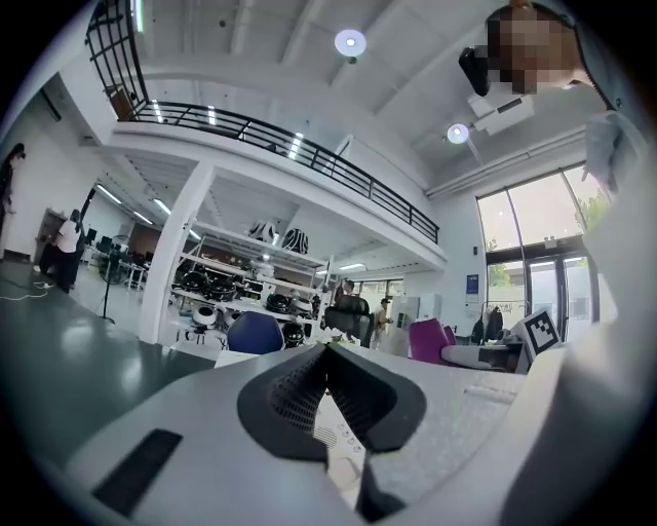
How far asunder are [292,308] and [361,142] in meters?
3.890

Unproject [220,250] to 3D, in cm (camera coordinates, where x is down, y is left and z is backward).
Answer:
(-55.1, 406.1, -525.8)

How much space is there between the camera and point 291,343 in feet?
6.249

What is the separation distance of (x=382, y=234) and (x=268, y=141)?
2.566m

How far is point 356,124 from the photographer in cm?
297.8

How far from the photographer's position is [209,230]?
1.759 meters

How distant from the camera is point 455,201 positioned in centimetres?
349.0

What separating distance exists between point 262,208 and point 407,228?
297.5 centimetres

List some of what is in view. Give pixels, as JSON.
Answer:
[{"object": "phone", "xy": [334, 431]}]

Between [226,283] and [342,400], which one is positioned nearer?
[342,400]

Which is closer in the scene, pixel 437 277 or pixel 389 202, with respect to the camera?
pixel 389 202

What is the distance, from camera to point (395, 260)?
13.771 ft

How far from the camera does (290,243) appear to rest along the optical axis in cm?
204.5

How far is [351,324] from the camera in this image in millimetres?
1368

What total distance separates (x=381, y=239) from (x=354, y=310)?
6.022ft

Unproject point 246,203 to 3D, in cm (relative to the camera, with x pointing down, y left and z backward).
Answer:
(-126.9, 166.5, -292.4)

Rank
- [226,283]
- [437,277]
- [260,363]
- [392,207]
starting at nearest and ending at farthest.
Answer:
[260,363] → [226,283] → [392,207] → [437,277]

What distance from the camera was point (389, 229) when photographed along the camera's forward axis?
8.894 feet
